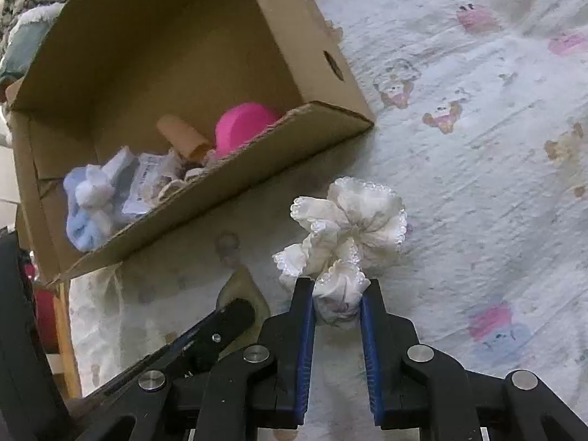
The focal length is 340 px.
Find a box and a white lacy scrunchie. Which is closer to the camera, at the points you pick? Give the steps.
Box: pixel (195, 17), depth ≈ 23.5 cm
White lacy scrunchie: pixel (357, 229), depth ≈ 12.3 cm
Depths: 12.3 < 23.5
Answer: white lacy scrunchie
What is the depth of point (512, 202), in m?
0.127
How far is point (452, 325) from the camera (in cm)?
13.0
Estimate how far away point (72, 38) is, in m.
0.188
